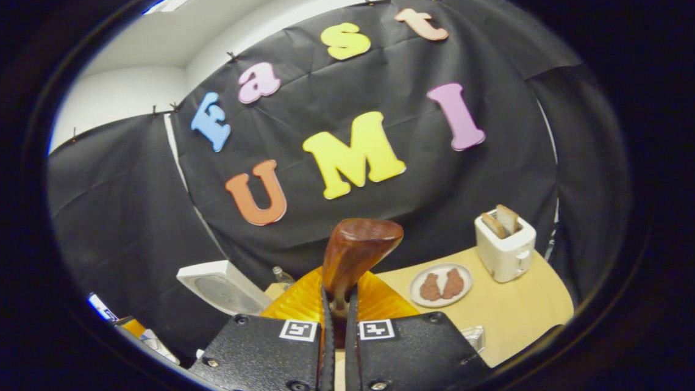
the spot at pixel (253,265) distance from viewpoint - 96 centimeters
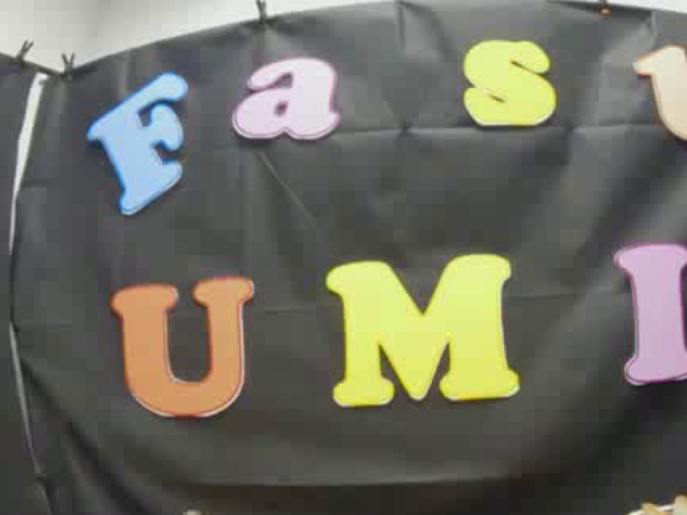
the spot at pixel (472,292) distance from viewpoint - 99 centimeters
